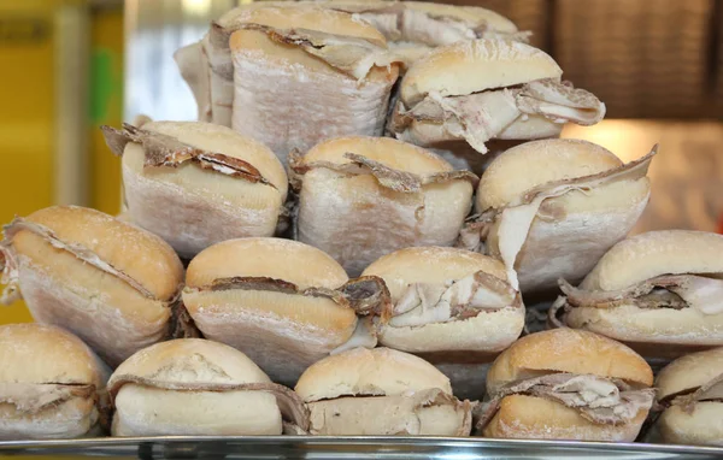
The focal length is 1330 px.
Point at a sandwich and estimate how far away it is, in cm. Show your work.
Position in the image: (487, 96)
Endpoints: (395, 104), (603, 104)
Size in the image = 603 - 395 = 208 px
Actual size ~ 12.5 cm
Distance from the camera = focal length * actual size / size in the image = 1330 * 12.5 / 208 = 79.9 cm
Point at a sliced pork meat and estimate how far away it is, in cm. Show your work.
Position in the image: (493, 113)
Endpoints: (389, 125), (604, 104)
Size in the image = sqrt((604 - 389)**2 + (125 - 104)**2) = 216 px
Actual size ~ 13.0 cm
Distance from the camera = focal length * actual size / size in the image = 1330 * 13.0 / 216 = 80.0 cm
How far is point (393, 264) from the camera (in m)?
0.75
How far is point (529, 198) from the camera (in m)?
0.76
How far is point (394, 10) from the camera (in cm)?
89.8
